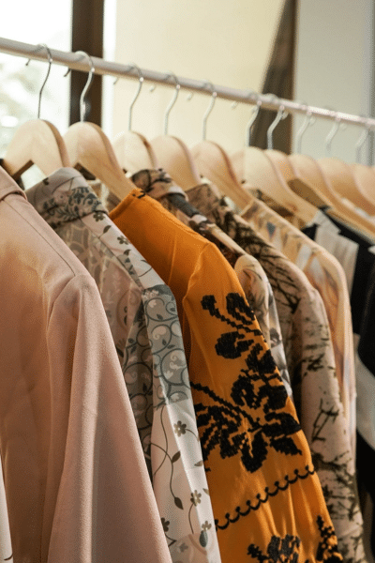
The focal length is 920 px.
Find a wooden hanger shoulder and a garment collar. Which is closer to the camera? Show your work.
Wooden hanger shoulder: pixel (274, 183), depth: about 151.3 cm
Garment collar: pixel (64, 197), depth: about 117.2 cm
Depths: 117.2 < 151.3
Closer to the camera: garment collar
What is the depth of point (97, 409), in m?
0.992
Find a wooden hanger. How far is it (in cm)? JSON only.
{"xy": [96, 148], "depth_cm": 132.0}
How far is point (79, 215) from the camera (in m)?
1.166
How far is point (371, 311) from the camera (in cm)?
134.2
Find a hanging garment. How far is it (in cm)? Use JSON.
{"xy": [327, 291], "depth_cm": 130.9}
